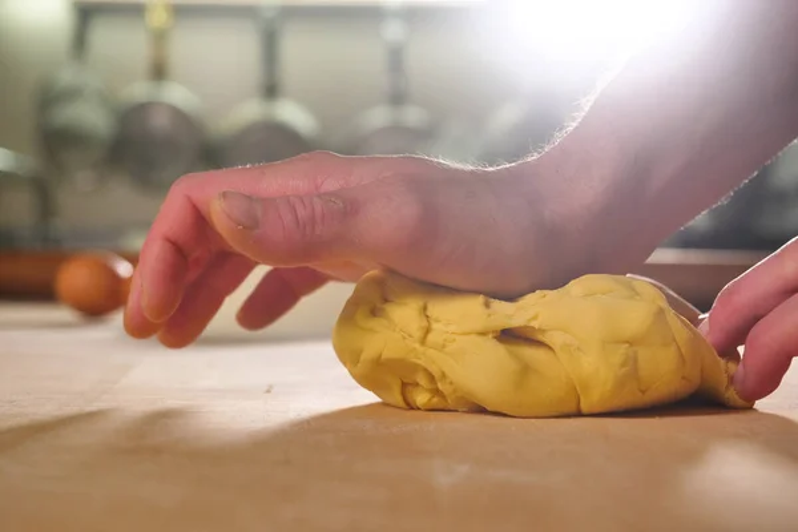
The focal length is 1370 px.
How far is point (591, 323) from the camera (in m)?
0.534
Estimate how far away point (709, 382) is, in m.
0.557
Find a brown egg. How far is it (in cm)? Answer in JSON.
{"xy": [93, 282], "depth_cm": 104.4}
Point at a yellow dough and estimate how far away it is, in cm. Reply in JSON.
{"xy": [528, 347], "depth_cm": 54.6}
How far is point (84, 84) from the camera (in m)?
1.541
